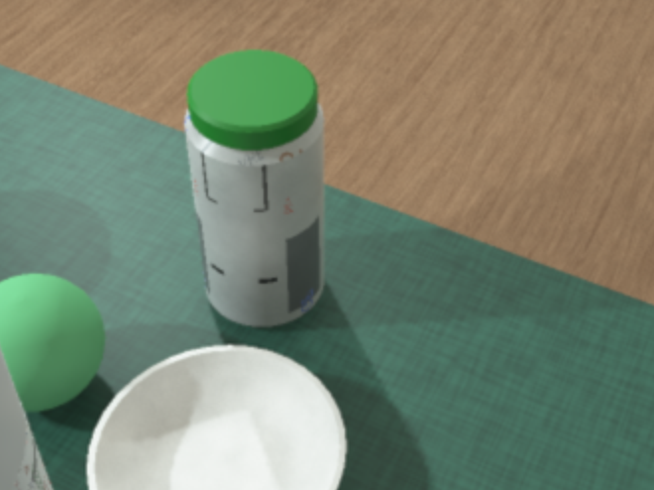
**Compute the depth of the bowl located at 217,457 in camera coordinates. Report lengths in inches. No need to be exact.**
20

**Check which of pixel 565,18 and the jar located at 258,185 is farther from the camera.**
pixel 565,18

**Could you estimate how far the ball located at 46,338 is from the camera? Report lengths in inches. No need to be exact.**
19

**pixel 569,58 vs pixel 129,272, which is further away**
pixel 569,58

